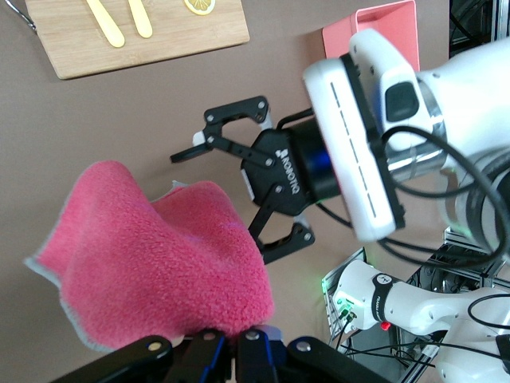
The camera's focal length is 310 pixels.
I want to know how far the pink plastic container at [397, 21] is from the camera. 0.750 meters
